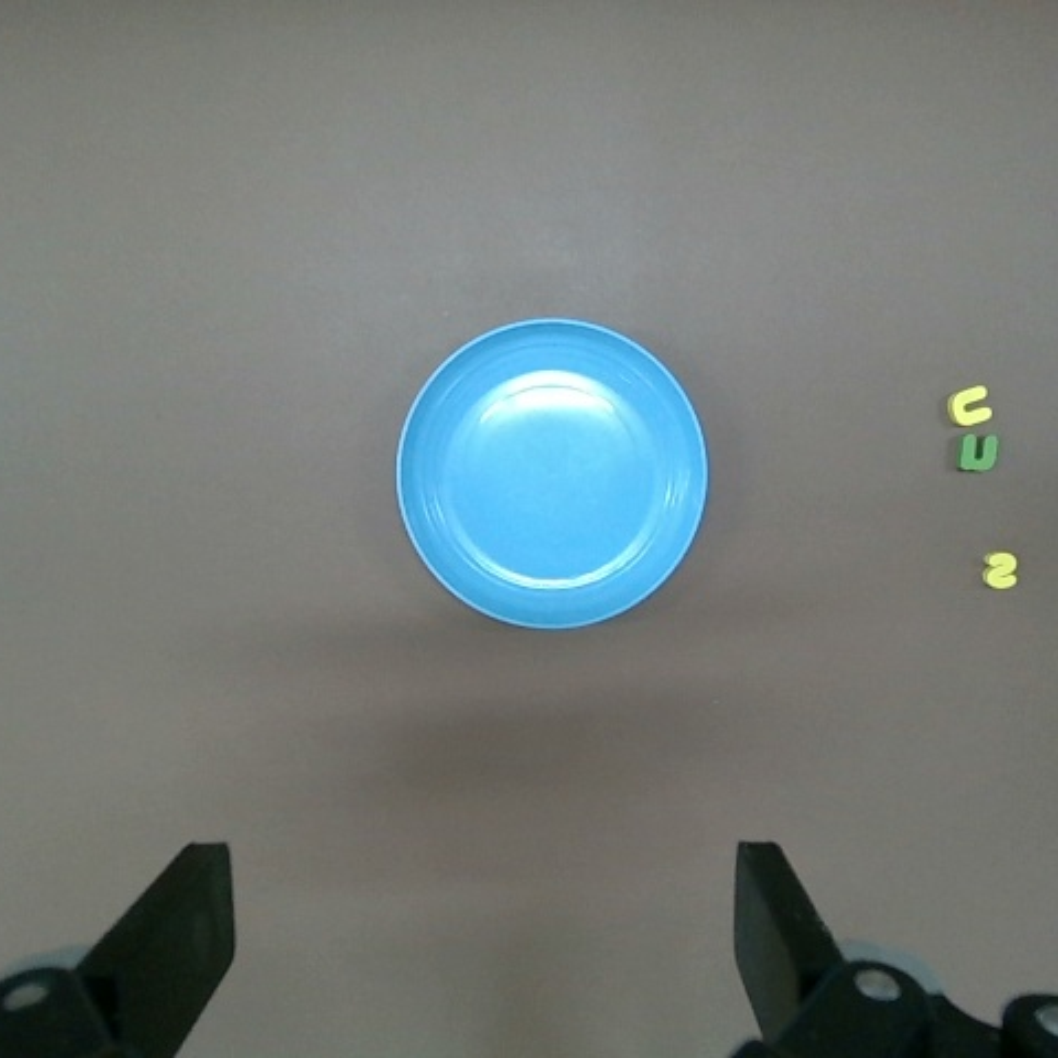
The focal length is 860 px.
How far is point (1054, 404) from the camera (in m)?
0.565
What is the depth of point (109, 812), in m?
0.595
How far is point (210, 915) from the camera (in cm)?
14.1
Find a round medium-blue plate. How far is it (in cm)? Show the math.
Location: (554, 474)
Endpoints: (395, 474), (708, 474)
Apparent span = 708 - 395 = 313 px
Physical span: about 19.9 cm
Depth = focal length * physical span / apparent span = 860 * 19.9 / 313 = 54.7 cm
